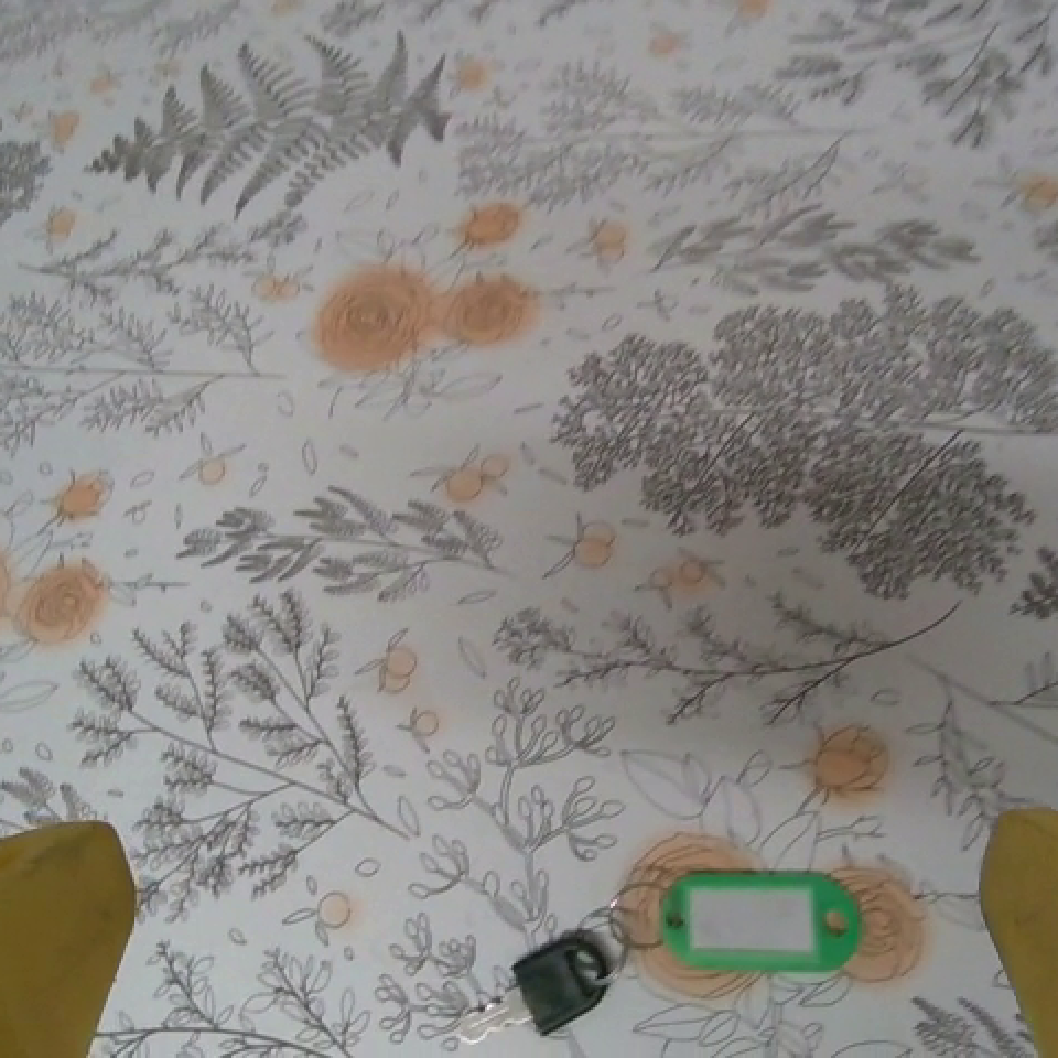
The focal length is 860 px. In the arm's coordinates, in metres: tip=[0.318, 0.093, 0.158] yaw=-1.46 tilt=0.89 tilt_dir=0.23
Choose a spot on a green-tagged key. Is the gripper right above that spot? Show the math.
Green-tagged key: at (757, 920)
Going straight down, the gripper lands at: (636, 900)
Error right in the image: about 0.031 m
Error up in the image: about -0.005 m
Image right, in the arm's axes = (cos(yaw), sin(yaw)) = (cos(-1.46), sin(-1.46)) = (0.111, -0.994)
Image up, in the arm's axes = (-sin(yaw), cos(yaw)) = (0.994, 0.111)
Move = error right * image right + error up * image up = 0.031 * (0.111, -0.994) + (-0.005) * (0.994, 0.111) = (-0.002, -0.031) m
New position = tip + move = (0.318, 0.093) + (-0.002, -0.031) = (0.316, 0.062) m
Distance to move = sqrt((-0.002)^2 + (-0.031)^2) = 0.031 m
Lined up (within 0.02 m)? 0.031 >= 0.02, so no
